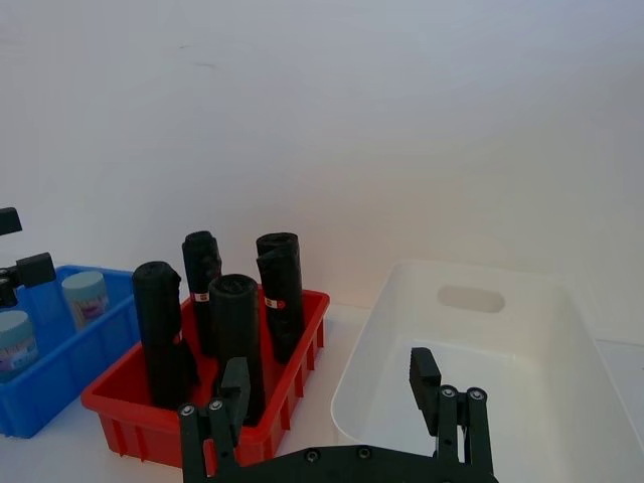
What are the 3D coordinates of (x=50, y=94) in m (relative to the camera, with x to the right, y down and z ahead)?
(-0.431, -0.237, 0.628)

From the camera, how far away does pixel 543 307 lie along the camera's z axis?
45.2cm

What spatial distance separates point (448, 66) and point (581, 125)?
16.5cm

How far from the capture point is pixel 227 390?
0.15 metres

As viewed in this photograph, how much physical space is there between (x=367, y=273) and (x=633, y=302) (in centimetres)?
34.5

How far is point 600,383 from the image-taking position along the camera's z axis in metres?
0.31

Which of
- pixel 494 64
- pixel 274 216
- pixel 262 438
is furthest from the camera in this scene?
pixel 274 216

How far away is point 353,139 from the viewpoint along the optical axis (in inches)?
20.79

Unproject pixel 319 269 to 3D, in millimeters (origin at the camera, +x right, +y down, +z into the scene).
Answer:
(-1, 42, 617)

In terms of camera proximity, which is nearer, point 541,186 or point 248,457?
point 248,457

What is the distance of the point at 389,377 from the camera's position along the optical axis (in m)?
0.46

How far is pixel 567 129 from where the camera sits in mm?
455

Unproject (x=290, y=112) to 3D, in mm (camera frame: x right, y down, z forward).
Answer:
(-41, -176, 538)

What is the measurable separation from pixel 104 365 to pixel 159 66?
0.41 m

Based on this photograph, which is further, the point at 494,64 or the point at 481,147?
the point at 481,147

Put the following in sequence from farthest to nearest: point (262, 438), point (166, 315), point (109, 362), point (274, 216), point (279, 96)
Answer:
1. point (274, 216)
2. point (279, 96)
3. point (109, 362)
4. point (166, 315)
5. point (262, 438)

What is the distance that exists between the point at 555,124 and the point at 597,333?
0.954 ft

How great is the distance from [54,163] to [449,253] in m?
0.67

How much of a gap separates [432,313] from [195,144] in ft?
1.37

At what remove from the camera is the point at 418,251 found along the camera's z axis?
56.1 cm

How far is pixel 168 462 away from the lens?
363 millimetres

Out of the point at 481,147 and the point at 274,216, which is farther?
the point at 274,216

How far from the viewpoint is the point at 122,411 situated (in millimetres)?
335
